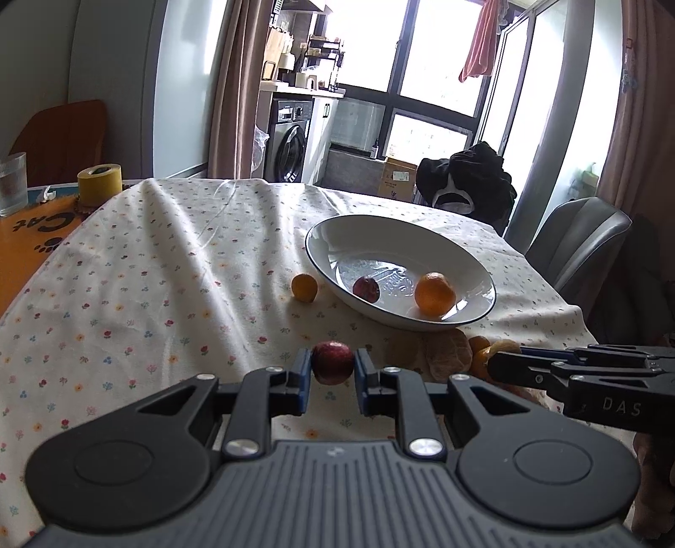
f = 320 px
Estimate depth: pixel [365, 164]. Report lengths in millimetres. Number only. 2739
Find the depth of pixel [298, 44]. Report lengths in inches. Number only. 88.9
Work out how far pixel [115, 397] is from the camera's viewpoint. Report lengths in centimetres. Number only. 16.7
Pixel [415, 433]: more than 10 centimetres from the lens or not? nope
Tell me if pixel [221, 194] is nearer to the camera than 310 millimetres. nope
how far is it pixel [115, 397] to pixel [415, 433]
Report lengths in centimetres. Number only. 20.3
